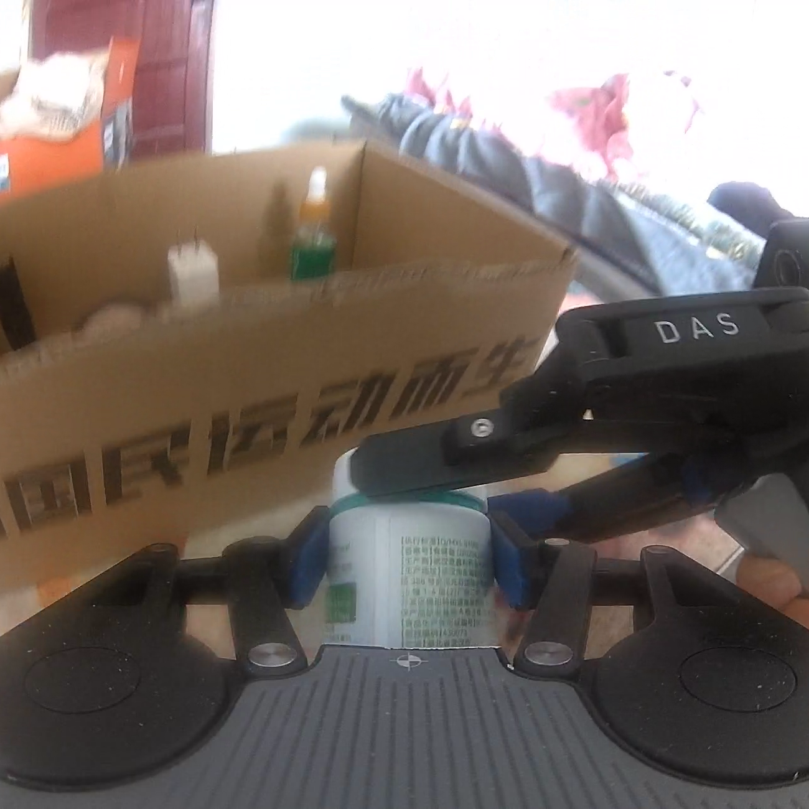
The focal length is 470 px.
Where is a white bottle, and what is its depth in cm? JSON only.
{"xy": [411, 569], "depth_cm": 10.9}
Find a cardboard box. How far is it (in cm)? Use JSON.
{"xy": [65, 453], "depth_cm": 11.7}
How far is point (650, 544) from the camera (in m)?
0.22
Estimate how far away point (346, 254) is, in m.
0.37
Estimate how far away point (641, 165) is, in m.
0.64
